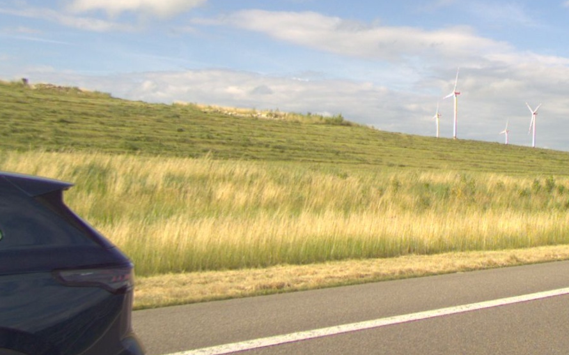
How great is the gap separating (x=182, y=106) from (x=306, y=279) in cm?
7148

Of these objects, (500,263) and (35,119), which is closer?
(500,263)

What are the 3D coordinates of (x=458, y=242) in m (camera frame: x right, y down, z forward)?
(4.77, 1.74, 16.90)

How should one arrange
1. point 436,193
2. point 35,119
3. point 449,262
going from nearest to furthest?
point 449,262 → point 436,193 → point 35,119

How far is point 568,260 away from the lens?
13.5m

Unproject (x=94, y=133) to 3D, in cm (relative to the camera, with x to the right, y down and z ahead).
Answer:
(-1220, -279, 4434)

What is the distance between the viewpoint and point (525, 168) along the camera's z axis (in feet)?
199

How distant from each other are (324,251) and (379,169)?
32.6 m

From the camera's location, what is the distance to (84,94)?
7663 centimetres

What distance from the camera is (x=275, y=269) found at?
12821 millimetres

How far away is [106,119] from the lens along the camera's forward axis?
53.7 meters

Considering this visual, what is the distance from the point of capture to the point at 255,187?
27.1 meters

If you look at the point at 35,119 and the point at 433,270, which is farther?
the point at 35,119

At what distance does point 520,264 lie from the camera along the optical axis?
1271 centimetres

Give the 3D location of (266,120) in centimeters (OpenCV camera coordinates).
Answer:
(-196, -646, 7617)

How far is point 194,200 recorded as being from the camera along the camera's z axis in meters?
26.5

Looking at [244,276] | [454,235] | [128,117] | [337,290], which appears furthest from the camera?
[128,117]

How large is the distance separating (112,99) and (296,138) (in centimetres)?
2622

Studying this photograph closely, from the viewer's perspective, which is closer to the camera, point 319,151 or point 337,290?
point 337,290

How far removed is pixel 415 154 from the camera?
60.1 meters

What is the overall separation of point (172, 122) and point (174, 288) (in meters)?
49.3

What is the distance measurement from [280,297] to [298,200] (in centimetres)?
1877

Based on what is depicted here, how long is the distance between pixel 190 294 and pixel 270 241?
491cm
